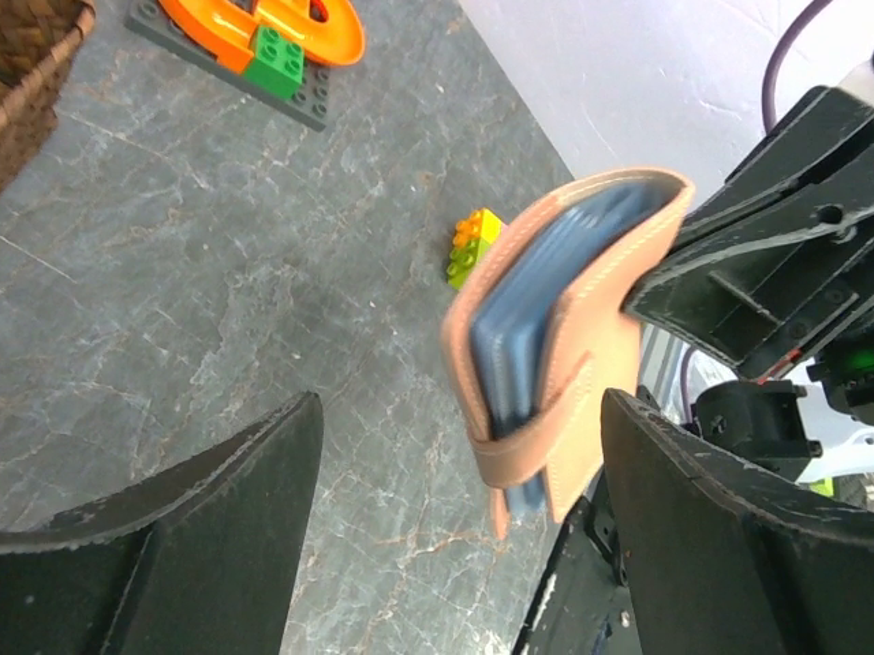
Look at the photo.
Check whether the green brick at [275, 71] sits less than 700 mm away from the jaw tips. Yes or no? yes
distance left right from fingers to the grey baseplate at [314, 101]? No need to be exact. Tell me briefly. For the grey baseplate at [314, 101]: 100 mm to the left.
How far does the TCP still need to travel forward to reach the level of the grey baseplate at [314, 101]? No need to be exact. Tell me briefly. Still 296 mm.
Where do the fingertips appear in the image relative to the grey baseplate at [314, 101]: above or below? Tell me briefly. In the image, the fingertips are below the grey baseplate at [314, 101].
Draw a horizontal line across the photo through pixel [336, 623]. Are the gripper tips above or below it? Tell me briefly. The gripper tips appear above pixel [336, 623] in the photo.
